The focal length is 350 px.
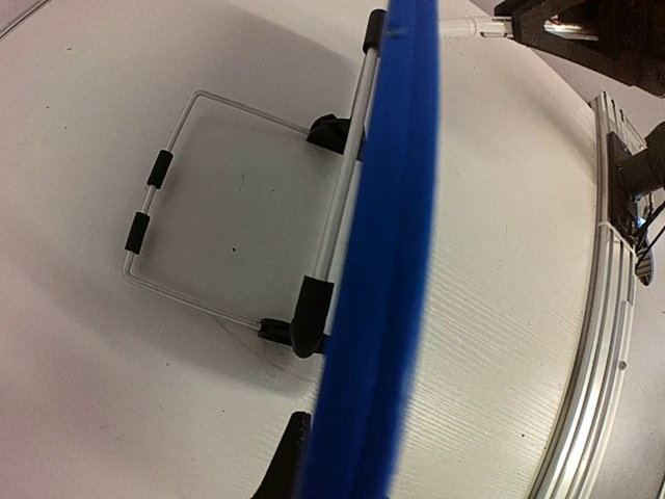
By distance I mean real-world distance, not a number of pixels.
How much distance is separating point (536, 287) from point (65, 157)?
17.40 inches

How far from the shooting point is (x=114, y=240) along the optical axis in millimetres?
220

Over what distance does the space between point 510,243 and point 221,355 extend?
0.278 metres

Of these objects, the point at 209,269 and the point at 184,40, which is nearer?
the point at 209,269

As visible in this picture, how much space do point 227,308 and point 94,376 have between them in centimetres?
10.7

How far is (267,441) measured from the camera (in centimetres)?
21.0

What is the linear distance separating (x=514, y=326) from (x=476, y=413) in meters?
0.088

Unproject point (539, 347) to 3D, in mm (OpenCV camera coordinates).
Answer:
(211, 102, 291)

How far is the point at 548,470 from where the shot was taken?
25.1 cm

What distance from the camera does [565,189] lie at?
0.371 m

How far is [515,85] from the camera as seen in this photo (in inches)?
15.92

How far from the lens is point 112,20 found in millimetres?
271

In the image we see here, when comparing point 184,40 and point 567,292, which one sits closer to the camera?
point 184,40

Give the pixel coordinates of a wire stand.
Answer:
(207,208)

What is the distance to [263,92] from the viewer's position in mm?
287

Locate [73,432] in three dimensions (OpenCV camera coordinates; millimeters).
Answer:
(-169, 128, 174)

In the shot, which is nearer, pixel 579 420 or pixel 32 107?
pixel 32 107

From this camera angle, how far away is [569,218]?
0.357m
